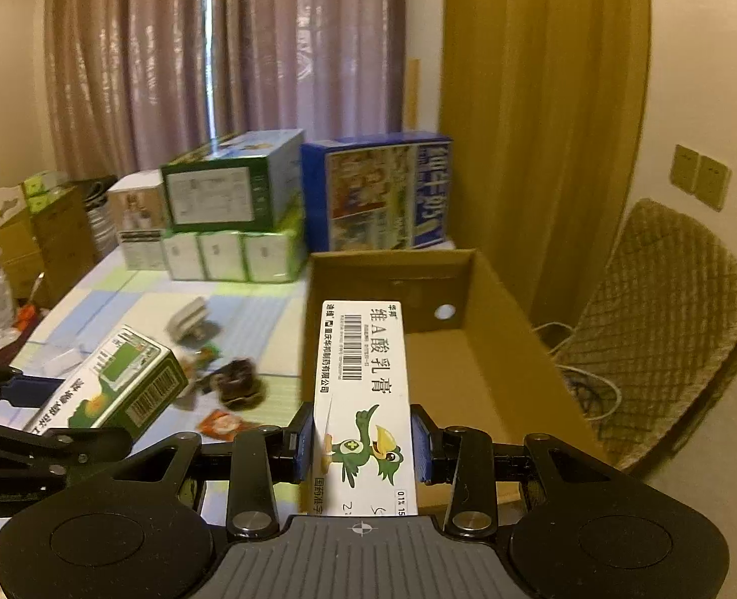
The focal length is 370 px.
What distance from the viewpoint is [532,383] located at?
328 millimetres

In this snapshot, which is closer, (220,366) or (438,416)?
(438,416)

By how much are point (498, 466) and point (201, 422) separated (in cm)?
38.8

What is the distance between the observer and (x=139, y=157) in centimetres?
144.6

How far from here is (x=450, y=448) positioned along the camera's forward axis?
3.74 inches

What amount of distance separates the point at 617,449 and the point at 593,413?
0.128 m

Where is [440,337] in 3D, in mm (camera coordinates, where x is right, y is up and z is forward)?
(102, -53, 525)

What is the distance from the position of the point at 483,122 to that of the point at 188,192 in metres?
0.581

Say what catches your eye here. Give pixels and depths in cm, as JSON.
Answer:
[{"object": "green bird", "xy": [365, 407], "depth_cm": 13.0}, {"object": "cardboard box", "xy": [483, 337], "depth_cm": 45.8}, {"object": "red packet", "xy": [219, 423], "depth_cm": 37.7}]

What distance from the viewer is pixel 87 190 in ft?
4.274

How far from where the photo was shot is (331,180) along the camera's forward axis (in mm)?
569

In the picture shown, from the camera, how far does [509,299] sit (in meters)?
0.376

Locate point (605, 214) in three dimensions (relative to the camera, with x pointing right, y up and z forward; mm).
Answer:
(590, 221, 790)

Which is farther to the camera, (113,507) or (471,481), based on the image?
(471,481)

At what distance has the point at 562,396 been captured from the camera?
0.272 meters

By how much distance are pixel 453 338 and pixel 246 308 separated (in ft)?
1.063

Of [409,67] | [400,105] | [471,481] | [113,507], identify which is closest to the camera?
[113,507]

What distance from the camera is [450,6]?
55.8 cm
